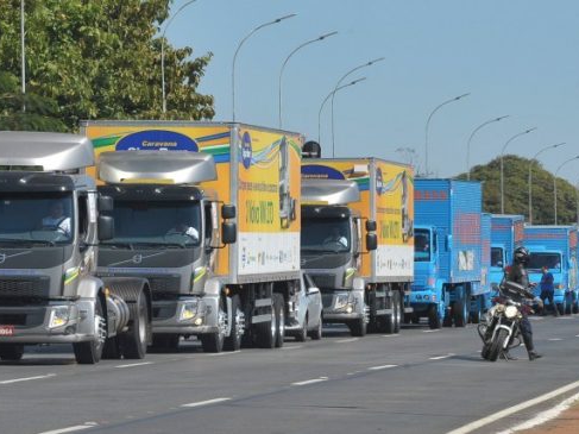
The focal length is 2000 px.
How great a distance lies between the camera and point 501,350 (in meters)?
28.7

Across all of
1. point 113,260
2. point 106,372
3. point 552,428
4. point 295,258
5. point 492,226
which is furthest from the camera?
point 492,226

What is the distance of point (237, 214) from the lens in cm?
3172

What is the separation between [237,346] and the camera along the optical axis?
32.7 m

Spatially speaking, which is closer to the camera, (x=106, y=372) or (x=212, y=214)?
(x=106, y=372)

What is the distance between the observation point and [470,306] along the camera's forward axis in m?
54.1

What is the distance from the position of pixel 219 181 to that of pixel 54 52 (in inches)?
1391

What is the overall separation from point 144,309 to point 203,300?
1714 millimetres

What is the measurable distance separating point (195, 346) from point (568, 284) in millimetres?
39287

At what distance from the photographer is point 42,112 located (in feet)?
160

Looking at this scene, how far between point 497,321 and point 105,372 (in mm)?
6445

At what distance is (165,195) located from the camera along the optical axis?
98.3ft

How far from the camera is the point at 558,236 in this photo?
73.5m

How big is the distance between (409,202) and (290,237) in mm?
11571

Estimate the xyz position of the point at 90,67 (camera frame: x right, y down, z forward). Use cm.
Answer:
(-656, -495, 6625)

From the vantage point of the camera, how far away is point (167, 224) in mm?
30099

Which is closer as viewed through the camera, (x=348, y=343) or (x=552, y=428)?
(x=552, y=428)

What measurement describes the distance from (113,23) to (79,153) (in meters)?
46.1

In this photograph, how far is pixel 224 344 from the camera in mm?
33493

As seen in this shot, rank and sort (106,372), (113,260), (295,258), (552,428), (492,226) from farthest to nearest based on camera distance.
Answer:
(492,226) → (295,258) → (113,260) → (106,372) → (552,428)

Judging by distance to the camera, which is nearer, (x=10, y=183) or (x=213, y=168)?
(x=10, y=183)

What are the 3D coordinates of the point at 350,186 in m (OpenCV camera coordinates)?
(1.24, -0.63, 40.89)

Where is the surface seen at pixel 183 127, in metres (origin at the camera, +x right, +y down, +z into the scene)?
(-1.67, -1.41, 31.67)
